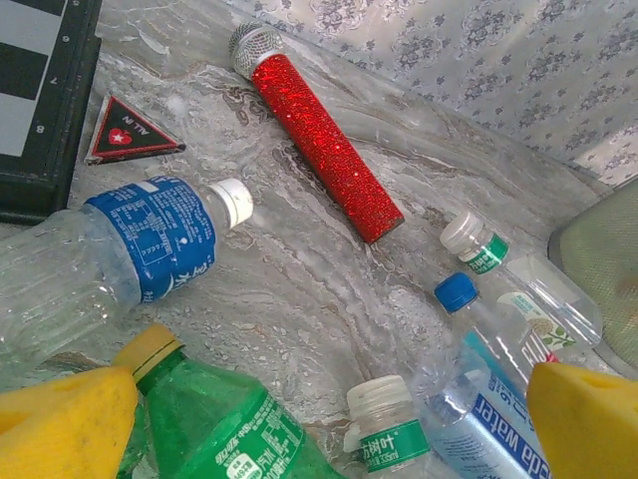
Query: remaining gripper advance to the small white-capped bottle at (389, 424) (cm)?
Result: 9.3
Query: Still short of the small red triangular card at (128, 135) after the jaws advance 30 cm straight ahead? (Y/N)
Result: N.
Query: if the hand moves 63 cm straight ahead, does it still fall short of the red glitter tube at (324, 145)
(Y/N)
Result: N.
Query: How far laterally do the gripper fingers have to travel to be aligned with the small red triangular card at (128, 135) (cm)? Positive means right.
Result: -14.4
Query: how far till the fingertips are even with the yellow cap at (151, 350)
(Unit: cm)
Result: 7.5
